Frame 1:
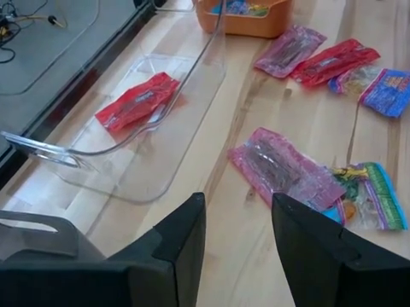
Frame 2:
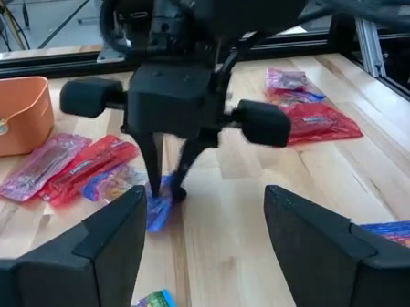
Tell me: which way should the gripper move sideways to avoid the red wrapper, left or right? right
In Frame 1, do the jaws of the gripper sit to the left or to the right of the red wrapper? left
